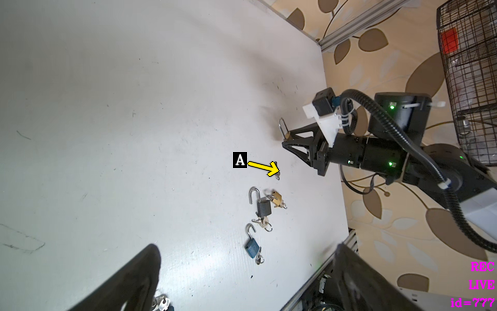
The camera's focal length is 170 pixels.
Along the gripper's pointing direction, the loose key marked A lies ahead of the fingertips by 300 mm.
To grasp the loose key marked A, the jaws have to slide right.
